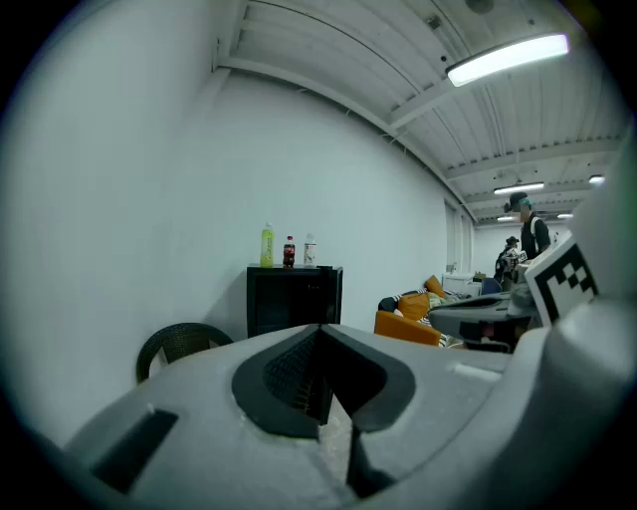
far object the surface at column 437, row 327 vs the fridge seen at column 295, row 300 = The fridge seen at column 295, row 300
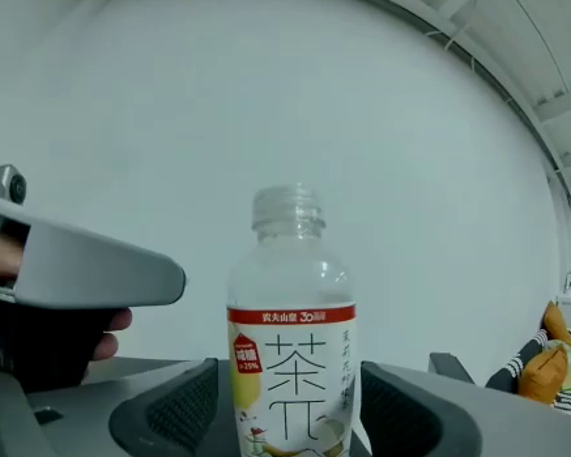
far object the surface at column 421, row 307 vs the surface at column 335, row 274 = The surface at column 421, row 307
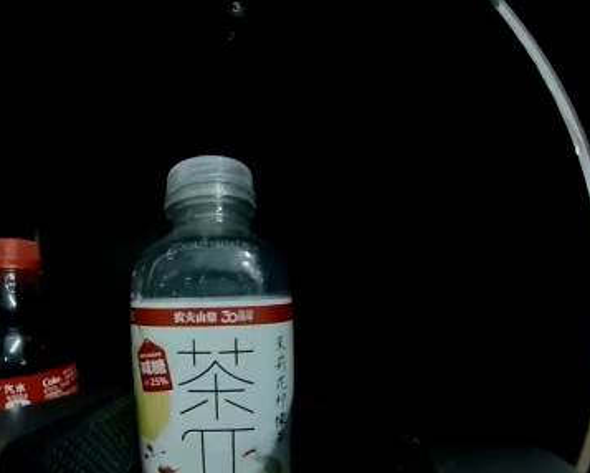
far object the tea bottle seen at column 212, row 367 vs the surface at column 238, row 191 = The surface at column 238, row 191
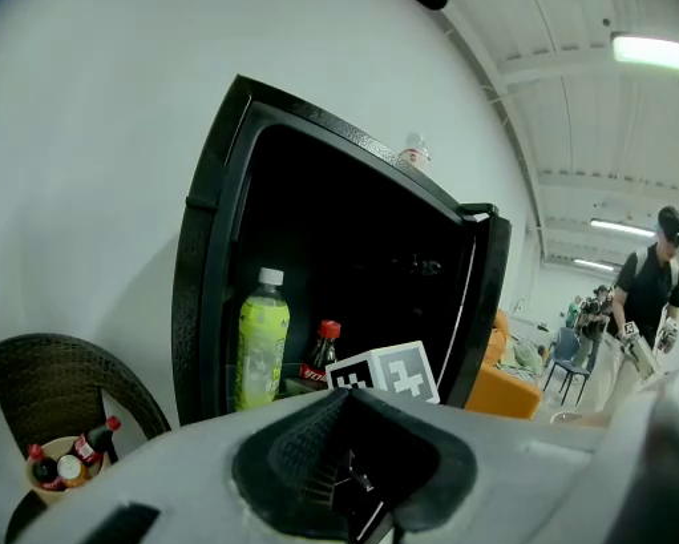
far object the open black fridge seen at column 209, row 222 vs the surface at column 300, row 306 = The surface at column 300, row 306
